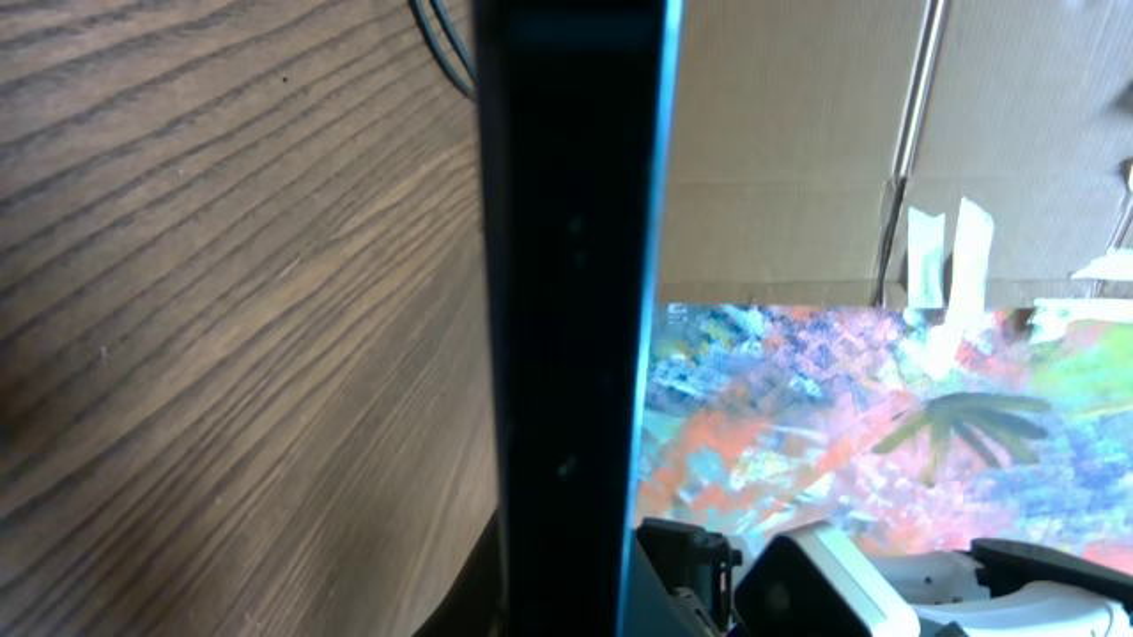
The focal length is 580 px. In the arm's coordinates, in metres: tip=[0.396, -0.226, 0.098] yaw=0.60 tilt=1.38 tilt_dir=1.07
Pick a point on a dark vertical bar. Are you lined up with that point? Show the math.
Dark vertical bar: at (576, 68)
Going straight down, the gripper lands at: (44, 476)
Offset right in the picture: about -0.053 m, after correcting for the viewing angle (in raw pixels, the point is right of the landing spot)
Offset up in the picture: about 0.052 m
Picture right, in the arm's axes = (cos(yaw), sin(yaw)) = (cos(0.60), sin(0.60)) = (0.825, 0.565)
Picture up, in the arm's axes = (-sin(yaw), cos(yaw)) = (-0.565, 0.825)
Move = offset right * picture right + offset up * picture up = -0.053 * (0.825, 0.565) + 0.052 * (-0.565, 0.825) = (-0.073, 0.013) m
Target = tip + move = (0.396, -0.226) + (-0.073, 0.013) = (0.323, -0.213) m
Distance to move = sqrt((-0.073)^2 + 0.013^2) = 0.074 m
Lined up (within 0.02 m)? 0.074 >= 0.02, so no
